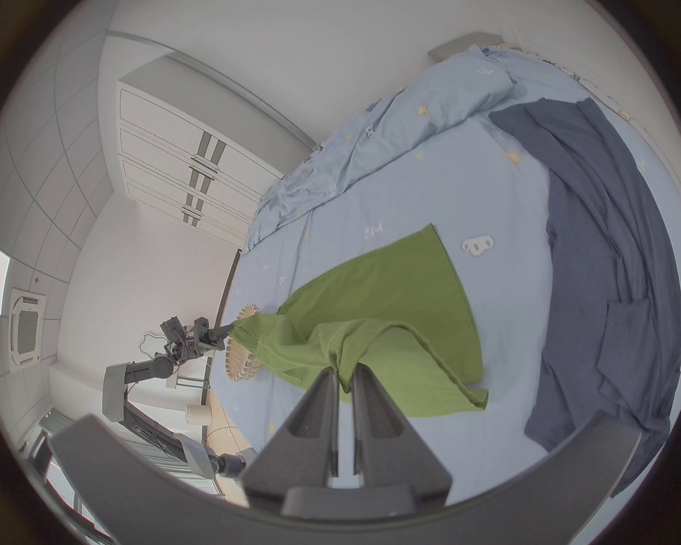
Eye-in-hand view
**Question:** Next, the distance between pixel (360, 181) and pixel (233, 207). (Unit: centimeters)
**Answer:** 153

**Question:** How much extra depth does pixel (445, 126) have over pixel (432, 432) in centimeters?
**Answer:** 16

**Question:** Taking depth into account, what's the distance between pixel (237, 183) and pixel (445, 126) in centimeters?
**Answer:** 148

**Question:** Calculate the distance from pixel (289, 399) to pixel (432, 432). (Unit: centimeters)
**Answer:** 35

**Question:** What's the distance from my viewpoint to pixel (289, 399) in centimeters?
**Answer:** 41

